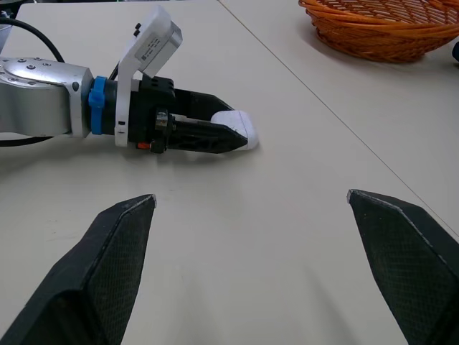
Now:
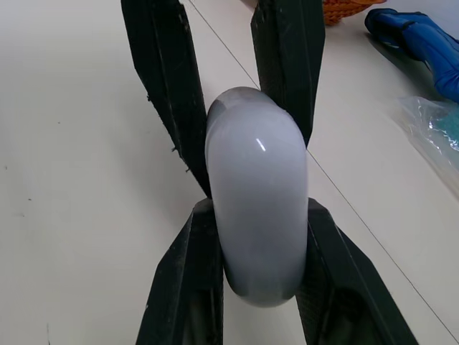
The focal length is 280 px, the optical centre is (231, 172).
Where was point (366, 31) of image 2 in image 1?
[455, 62]
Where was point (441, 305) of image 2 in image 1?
out of view
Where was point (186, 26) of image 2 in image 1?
moved
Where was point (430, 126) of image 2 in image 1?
out of view
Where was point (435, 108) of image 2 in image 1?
out of view
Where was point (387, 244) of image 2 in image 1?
out of view
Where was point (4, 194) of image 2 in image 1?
[155, 189]
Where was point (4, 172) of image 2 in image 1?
[155, 176]
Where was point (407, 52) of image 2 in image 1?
out of view
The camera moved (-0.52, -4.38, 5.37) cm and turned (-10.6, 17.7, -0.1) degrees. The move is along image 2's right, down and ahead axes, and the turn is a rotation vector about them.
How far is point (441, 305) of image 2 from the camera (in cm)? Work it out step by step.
Same point in image 1: out of view, so can't triangulate
Depth by eye ≈ 23.2 cm
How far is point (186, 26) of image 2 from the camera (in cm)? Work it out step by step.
Same point in image 1: it moved, so can't triangulate
Depth by eye ≈ 7.7 cm
